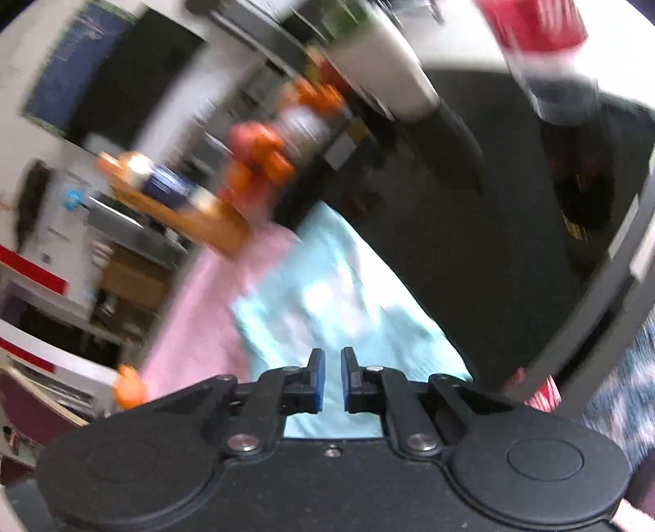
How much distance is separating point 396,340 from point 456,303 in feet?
0.165

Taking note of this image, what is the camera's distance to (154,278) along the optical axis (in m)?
2.148

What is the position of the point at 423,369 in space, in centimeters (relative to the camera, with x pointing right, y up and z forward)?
(5.8, -5.6, 18.6)

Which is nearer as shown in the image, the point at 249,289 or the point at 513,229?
the point at 513,229

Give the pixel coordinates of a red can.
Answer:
(536, 37)

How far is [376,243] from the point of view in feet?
0.940

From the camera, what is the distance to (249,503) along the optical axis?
3.9 centimetres

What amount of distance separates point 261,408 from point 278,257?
0.341 m

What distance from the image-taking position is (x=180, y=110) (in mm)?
1794

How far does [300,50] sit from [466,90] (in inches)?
81.85

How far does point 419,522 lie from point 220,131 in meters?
2.469

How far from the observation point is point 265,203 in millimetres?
426

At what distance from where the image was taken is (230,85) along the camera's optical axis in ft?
5.998

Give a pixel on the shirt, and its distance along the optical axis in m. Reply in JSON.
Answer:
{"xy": [327, 295], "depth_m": 0.290}

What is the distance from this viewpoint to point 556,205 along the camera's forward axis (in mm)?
170

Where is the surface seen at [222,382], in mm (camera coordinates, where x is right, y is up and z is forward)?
(-33, -30, 84)

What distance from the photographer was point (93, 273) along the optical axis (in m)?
2.143

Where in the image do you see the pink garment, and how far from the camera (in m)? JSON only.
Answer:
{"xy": [213, 310], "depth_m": 0.500}

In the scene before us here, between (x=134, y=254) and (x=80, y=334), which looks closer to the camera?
(x=134, y=254)

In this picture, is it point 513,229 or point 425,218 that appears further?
point 425,218
